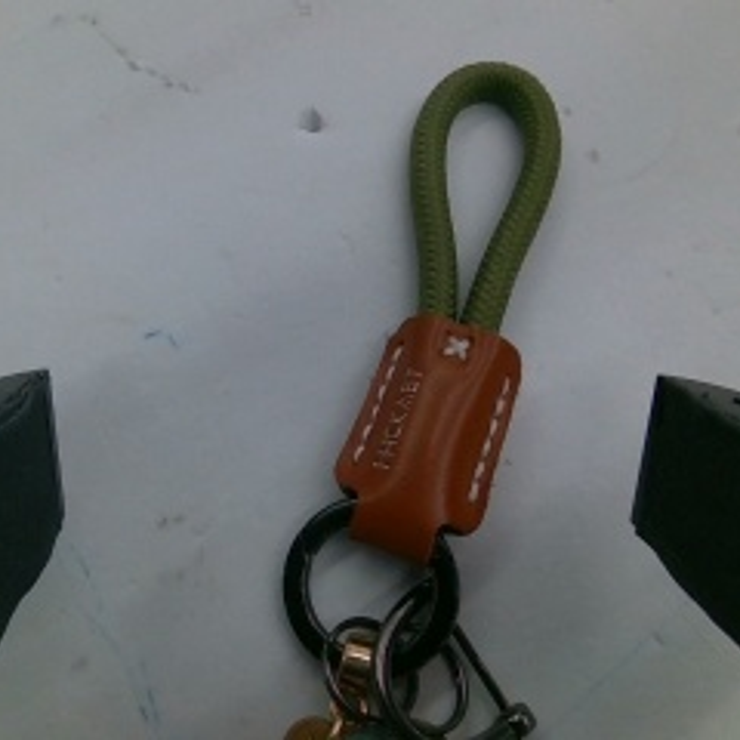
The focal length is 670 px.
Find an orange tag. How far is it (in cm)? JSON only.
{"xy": [417, 457], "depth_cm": 10.4}
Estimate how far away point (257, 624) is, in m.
0.109
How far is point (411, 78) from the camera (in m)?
0.149
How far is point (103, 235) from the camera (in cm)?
13.7
